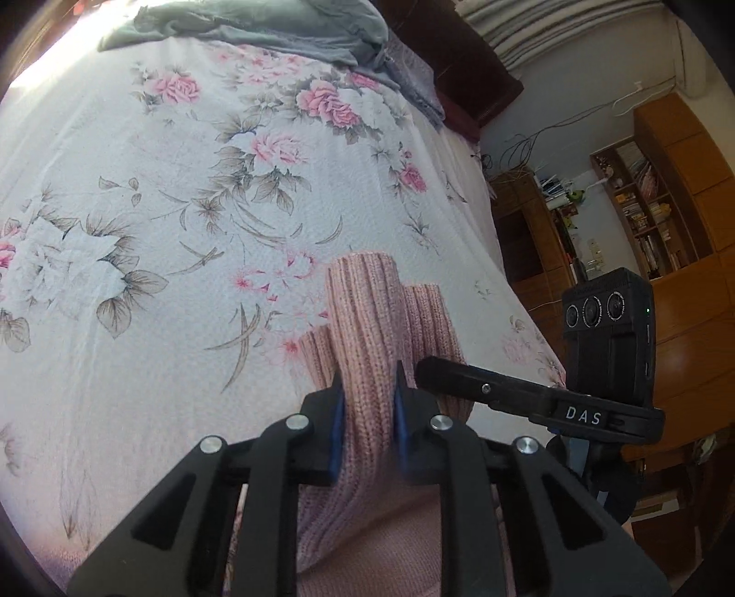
Prompt: So which is further, the surface at <231, 92> or the surface at <379, 68>?
Response: the surface at <379, 68>

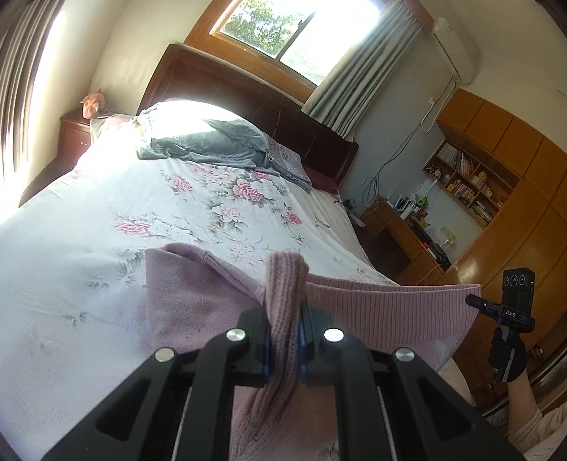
Prompt: So which is further, the surface at <333, 93> or the surface at <148, 112>?
Response: the surface at <333, 93>

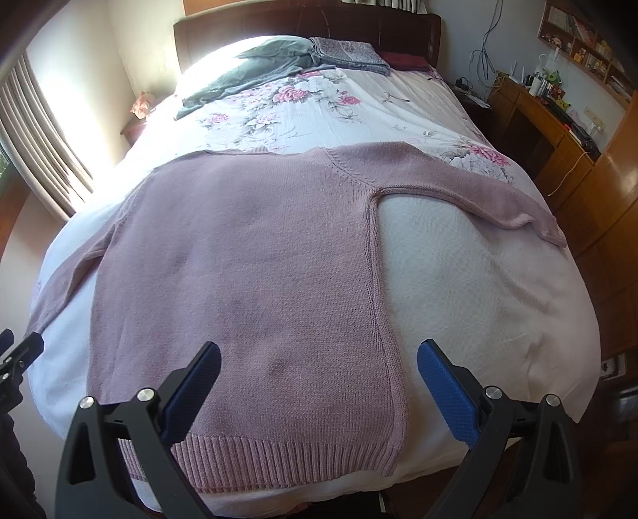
Prompt: So which is further, the surface at <325, 347> or the surface at <388, 70>?
Response: the surface at <388, 70>

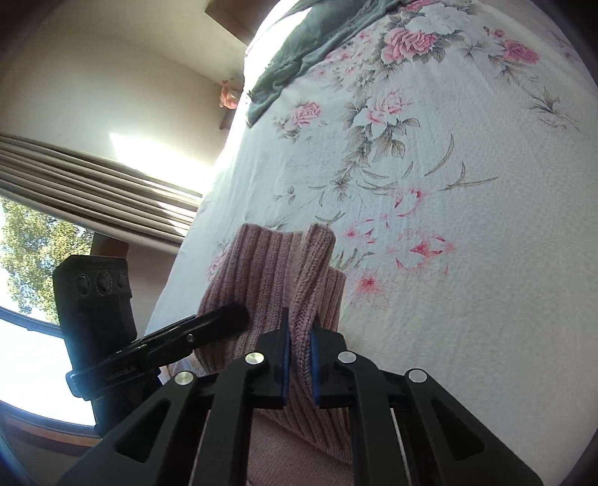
Prompt: So which is further, the surface at <459, 97> or the surface at <307, 169>?
Response: the surface at <307, 169>

